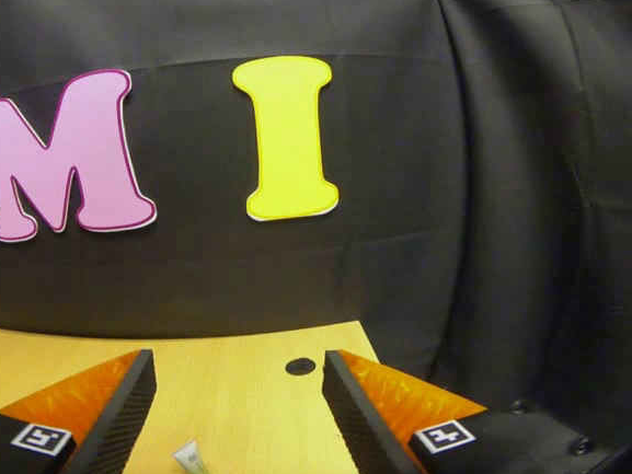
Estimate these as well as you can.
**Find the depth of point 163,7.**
16.8 inches

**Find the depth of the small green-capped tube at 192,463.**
11.9 inches

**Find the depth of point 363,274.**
27.9 inches

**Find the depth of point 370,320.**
30.2 inches

